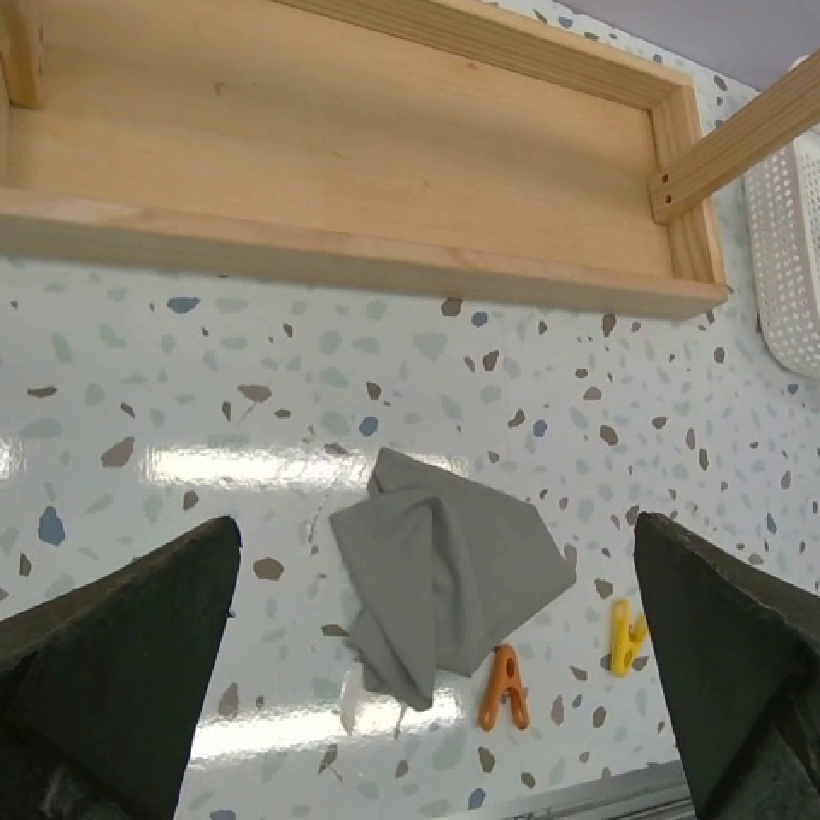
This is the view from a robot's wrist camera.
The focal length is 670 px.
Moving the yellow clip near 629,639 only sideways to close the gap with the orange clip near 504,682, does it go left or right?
left
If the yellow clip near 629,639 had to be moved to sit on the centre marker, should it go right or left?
left
